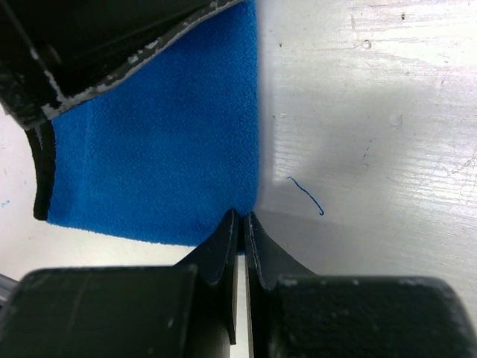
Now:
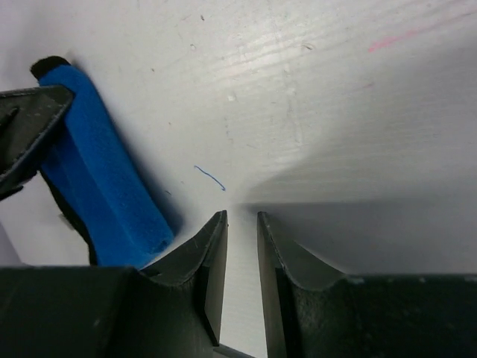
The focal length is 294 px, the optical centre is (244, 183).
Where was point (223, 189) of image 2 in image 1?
[321, 214]
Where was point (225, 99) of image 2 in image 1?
[383, 119]
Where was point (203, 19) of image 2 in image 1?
[403, 18]
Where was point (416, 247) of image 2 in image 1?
out of view
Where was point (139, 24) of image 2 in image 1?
out of view
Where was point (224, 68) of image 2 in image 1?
[403, 86]
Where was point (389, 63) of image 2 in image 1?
out of view
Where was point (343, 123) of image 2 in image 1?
out of view
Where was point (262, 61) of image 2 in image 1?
[464, 98]
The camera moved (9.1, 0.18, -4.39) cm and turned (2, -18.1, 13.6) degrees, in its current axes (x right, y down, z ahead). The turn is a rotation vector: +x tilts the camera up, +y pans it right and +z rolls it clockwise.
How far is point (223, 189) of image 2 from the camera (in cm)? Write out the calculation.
Match in image 1: (321, 214)
Lens distortion: small
Without the rotation = (321, 214) rotated by (-2, 18.1, -13.6) degrees = (441, 196)
Parallax in x = 441 − 223 = 218 px
Pixels from centre = 441 − 244 = 197 px
Depth = (focal length × move right − pixels from centre × move ahead) ÷ parallax = (294 × 9.1 − 197 × (-4.39)) ÷ 218 = (2675.4 − (-864.83)) ÷ 218 = 3540.23 ÷ 218 = 16.2 cm
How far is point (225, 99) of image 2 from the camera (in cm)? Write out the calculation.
Match in image 1: (383, 119)
Lens distortion: small
Without the rotation = (383, 119) rotated by (-2, 18.1, -13.6) degrees = (494, 66)
Parallax in x = 494 − 225 = 269 px
Pixels from centre = 494 − 244 = 250 px
Depth = (focal length × move right − pixels from centre × move ahead) ÷ parallax = (294 × 9.1 − 250 × (-4.39)) ÷ 269 = (2675.4 − (-1097.5)) ÷ 269 = 3772.9 ÷ 269 = 14.0 cm
